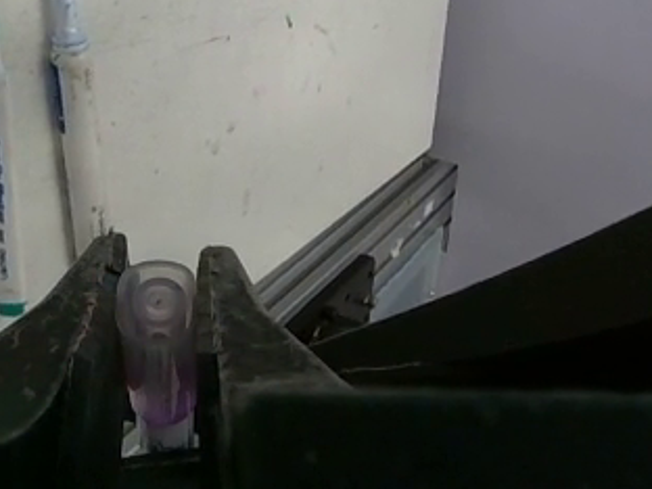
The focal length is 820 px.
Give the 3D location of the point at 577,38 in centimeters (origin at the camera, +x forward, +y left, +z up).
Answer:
(69.9, -20.5, 17.0)

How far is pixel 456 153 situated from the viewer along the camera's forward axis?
0.79 m

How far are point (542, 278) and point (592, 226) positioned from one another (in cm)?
63.3

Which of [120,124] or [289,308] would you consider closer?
[120,124]

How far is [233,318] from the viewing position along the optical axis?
0.10 metres

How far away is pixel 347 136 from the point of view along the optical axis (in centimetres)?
56.1

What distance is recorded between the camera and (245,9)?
400 millimetres

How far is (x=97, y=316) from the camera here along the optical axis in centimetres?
10.4

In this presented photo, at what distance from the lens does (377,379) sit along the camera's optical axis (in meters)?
0.17

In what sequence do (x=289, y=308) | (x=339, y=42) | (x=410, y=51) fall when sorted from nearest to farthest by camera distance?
(x=339, y=42) < (x=289, y=308) < (x=410, y=51)

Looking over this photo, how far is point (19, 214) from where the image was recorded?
0.967ft

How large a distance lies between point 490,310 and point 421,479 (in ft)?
0.44

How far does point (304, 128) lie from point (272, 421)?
0.47 meters

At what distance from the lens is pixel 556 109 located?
2.399 feet

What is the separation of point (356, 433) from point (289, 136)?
0.46 meters

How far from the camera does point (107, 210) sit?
0.32m

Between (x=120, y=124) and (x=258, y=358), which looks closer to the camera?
(x=258, y=358)

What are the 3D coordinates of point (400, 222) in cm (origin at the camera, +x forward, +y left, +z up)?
(71.0, -6.0, 2.0)

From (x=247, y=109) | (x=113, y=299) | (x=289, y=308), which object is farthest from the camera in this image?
(x=289, y=308)

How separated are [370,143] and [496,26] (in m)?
0.20

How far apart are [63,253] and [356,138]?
11.54 inches

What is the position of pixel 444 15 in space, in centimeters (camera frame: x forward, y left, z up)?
(67.5, -9.5, 18.7)

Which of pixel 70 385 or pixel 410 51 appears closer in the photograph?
pixel 70 385
